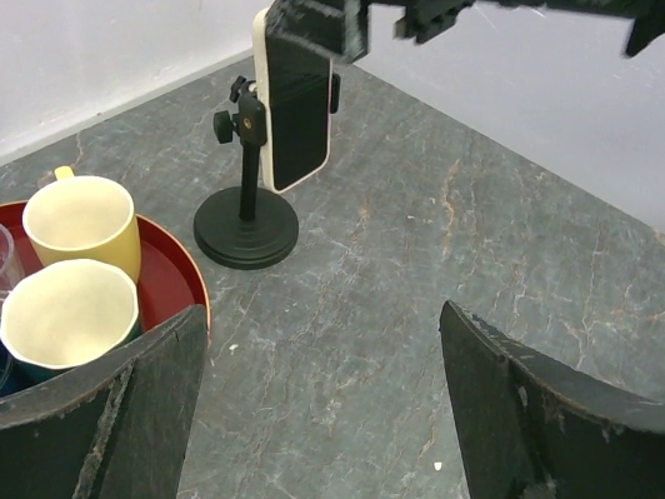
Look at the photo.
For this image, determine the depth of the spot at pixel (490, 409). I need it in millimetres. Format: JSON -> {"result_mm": 104}
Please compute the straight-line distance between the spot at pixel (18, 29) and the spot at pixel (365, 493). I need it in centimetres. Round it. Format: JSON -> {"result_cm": 57}
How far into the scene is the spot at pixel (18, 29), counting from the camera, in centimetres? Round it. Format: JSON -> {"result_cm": 52}
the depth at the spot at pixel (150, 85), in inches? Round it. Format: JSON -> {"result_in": 27}
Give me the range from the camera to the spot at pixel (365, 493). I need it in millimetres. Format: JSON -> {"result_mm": 379}
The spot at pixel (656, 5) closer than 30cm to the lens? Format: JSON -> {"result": true}
